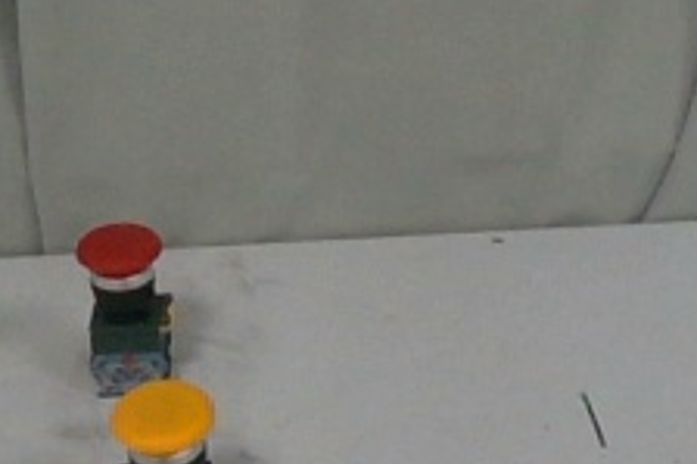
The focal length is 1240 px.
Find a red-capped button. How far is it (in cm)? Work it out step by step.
Location: (116, 250)
Endpoints: (76, 250), (160, 250)
Span in pixels = 160 - 76 = 84 px
Real span ≈ 3.7 cm
Depth = focal length × real span / span in pixels = 1240 × 3.7 / 84 = 54.6 cm
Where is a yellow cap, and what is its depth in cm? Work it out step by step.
Location: (163, 418)
Endpoints: (113, 418), (213, 418)
Span in pixels = 213 - 113 = 100 px
Real span ≈ 3.6 cm
Depth = focal length × real span / span in pixels = 1240 × 3.6 / 100 = 44.6 cm
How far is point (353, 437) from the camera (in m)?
0.551
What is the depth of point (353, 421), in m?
0.560
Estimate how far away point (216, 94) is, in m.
0.617
